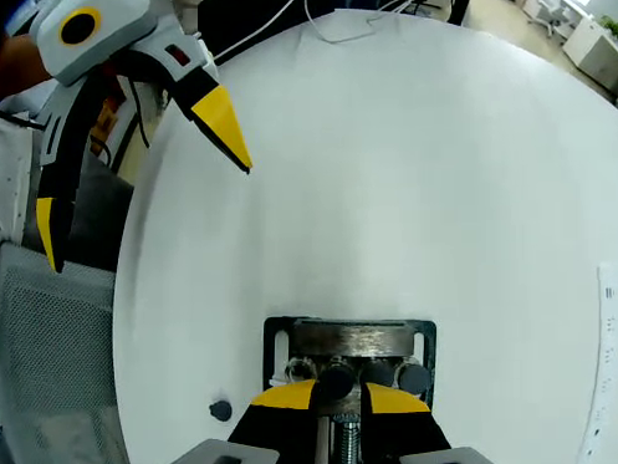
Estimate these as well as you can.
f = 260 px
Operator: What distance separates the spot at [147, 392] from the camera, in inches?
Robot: It's roughly 7.5 inches from the lens.
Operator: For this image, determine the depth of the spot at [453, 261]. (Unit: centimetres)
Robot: Maybe 20.2 centimetres.
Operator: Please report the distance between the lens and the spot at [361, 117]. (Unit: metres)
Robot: 0.256 metres or so.
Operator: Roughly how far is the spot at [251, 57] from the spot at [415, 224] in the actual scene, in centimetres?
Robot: Somewhere around 31.6 centimetres.
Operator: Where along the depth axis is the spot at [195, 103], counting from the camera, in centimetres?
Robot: It's about 11.9 centimetres away.
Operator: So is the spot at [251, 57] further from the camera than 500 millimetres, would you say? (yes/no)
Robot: No.
